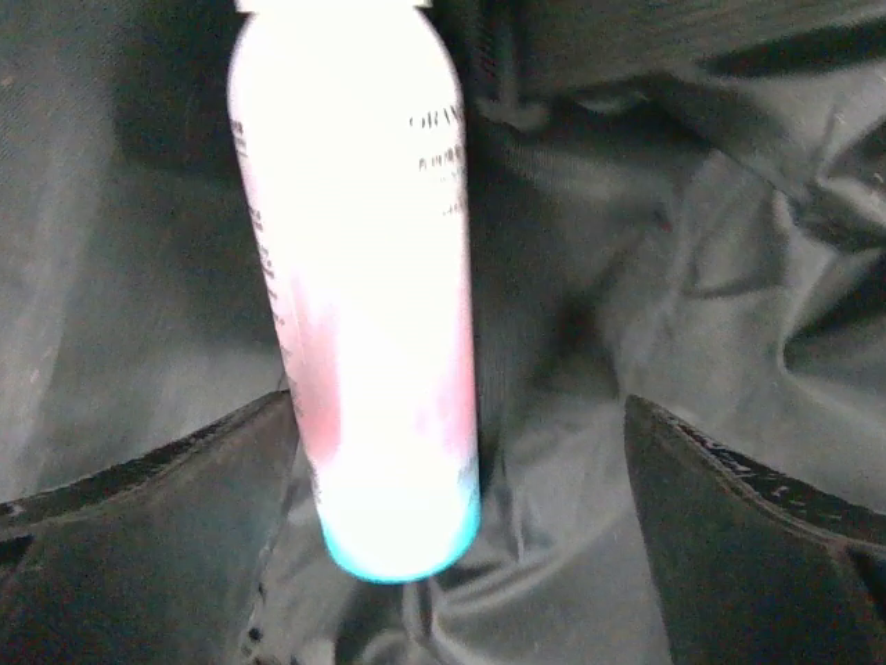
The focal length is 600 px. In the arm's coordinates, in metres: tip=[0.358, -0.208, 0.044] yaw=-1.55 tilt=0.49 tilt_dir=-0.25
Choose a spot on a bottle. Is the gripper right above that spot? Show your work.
Bottle: pixel (344, 86)
Where the gripper would land: (458, 406)
Gap right in the image ≈ -0.019 m
Gap up in the image ≈ 0.074 m
Image right, in the arm's axes = (cos(yaw), sin(yaw)) = (cos(-1.55), sin(-1.55)) = (0.021, -1.000)
Image up, in the arm's axes = (-sin(yaw), cos(yaw)) = (1.000, 0.021)
Move = gap right · image right + gap up · image up = -0.019 · (0.021, -1.000) + 0.074 · (1.000, 0.021) = (0.074, 0.021) m
New position = tip + move = (0.358, -0.208) + (0.074, 0.021) = (0.432, -0.187) m
Length of the move = √(0.074² + 0.021²) = 0.077 m
Lined up (within 0.02 m)? 0.077 ≥ 0.02, so no
